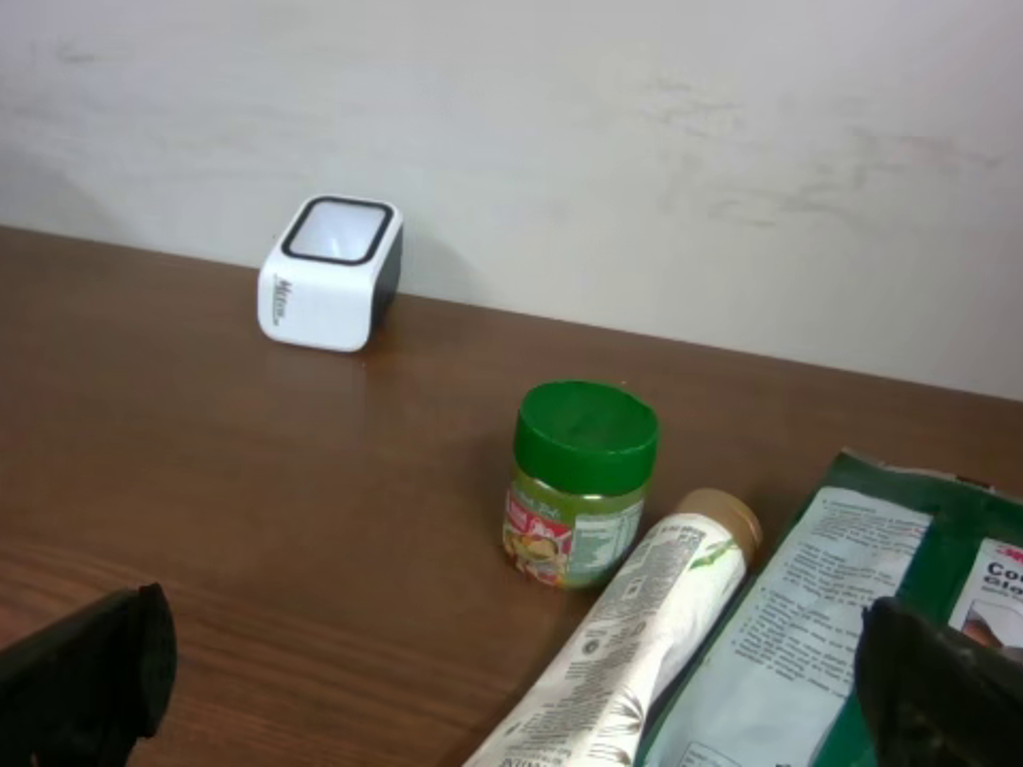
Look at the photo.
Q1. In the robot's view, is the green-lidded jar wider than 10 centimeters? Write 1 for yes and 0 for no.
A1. 0

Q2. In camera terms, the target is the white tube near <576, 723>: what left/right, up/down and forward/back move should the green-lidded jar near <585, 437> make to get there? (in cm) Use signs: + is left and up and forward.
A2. [1.2, -9.2, -7.1]

